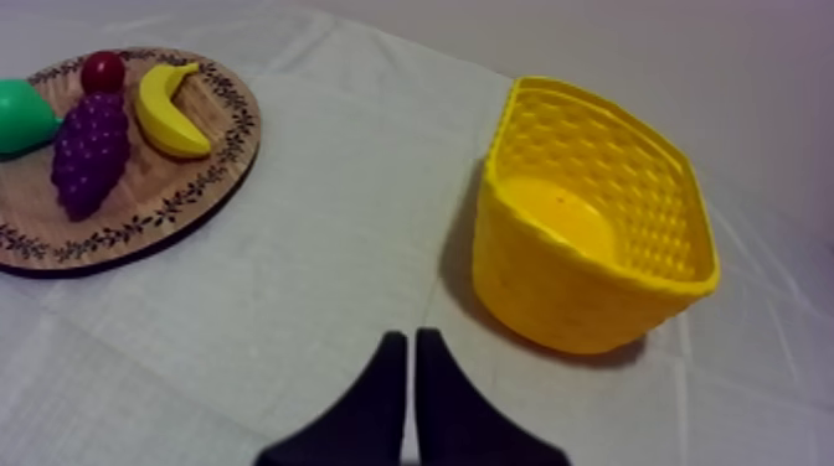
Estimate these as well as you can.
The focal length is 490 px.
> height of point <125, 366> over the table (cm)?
about 0.0 centimeters
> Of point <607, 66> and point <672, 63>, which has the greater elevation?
point <672, 63>
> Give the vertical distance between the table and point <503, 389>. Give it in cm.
about 0.0 centimeters
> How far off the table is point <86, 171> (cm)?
about 3.3 centimeters
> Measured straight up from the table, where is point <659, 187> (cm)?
about 6.7 centimeters
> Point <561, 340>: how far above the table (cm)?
about 2.2 centimeters
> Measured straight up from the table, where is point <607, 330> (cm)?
about 4.7 centimeters
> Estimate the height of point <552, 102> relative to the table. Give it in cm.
about 8.6 centimeters
